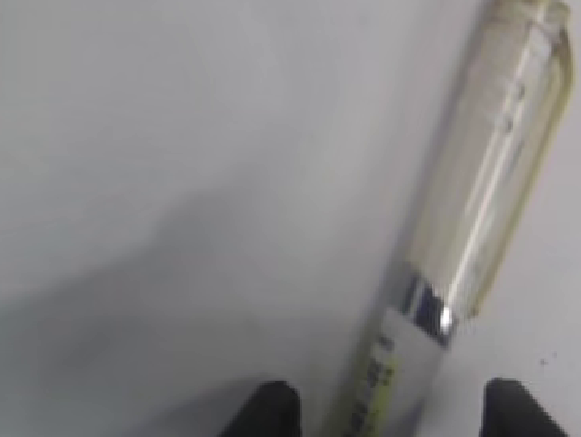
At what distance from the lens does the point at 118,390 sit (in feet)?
0.398

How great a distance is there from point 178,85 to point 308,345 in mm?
44

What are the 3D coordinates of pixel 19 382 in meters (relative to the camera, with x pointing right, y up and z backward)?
(-0.039, -0.024, -0.120)

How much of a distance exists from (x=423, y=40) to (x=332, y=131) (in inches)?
0.73

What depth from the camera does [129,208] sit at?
0.378ft

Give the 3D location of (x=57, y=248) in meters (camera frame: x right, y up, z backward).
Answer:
(-0.033, -0.004, -0.116)

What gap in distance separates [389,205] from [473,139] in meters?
0.016

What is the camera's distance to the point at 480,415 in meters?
0.127

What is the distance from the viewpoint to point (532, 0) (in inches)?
4.31

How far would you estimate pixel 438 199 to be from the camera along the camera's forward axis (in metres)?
0.118

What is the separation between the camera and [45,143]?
0.113 metres

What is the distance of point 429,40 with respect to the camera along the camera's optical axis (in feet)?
0.370

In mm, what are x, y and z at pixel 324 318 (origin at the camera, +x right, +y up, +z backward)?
(5, -16, -121)

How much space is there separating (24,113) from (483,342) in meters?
0.076

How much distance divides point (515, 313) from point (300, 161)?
4.3cm

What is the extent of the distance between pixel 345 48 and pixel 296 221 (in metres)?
0.026

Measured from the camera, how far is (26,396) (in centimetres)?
12.1

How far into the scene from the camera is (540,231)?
121 millimetres
